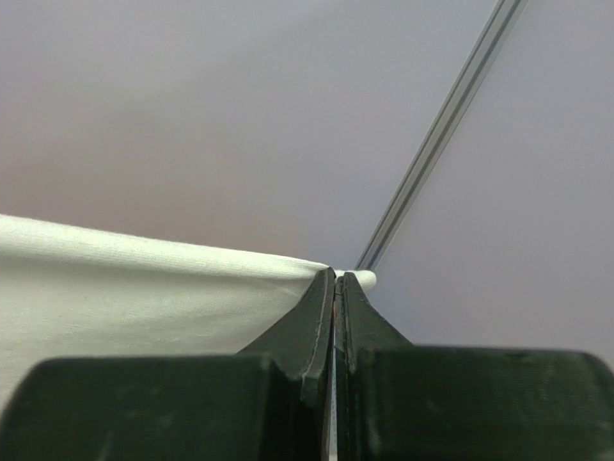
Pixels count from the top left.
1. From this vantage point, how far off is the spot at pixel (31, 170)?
approximately 72.8 centimeters
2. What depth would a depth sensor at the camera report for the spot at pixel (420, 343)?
approximately 63.2 centimeters
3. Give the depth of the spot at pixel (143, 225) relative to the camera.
approximately 80.2 centimeters
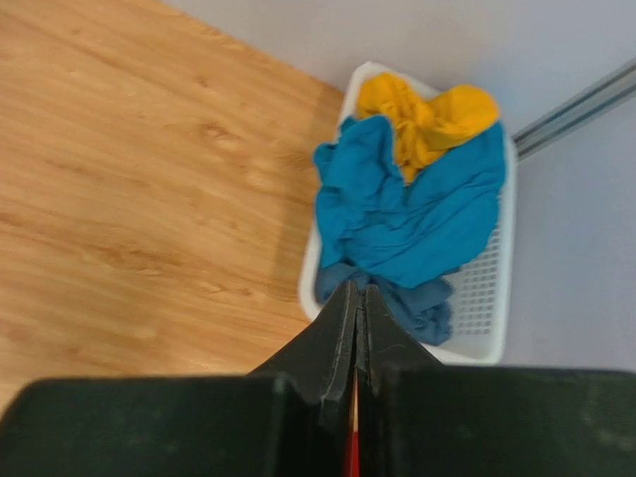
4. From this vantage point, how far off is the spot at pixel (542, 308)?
approximately 54.4 centimeters
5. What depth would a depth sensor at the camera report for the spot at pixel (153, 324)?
approximately 50.4 centimeters
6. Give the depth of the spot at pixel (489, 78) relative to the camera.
approximately 58.5 centimeters
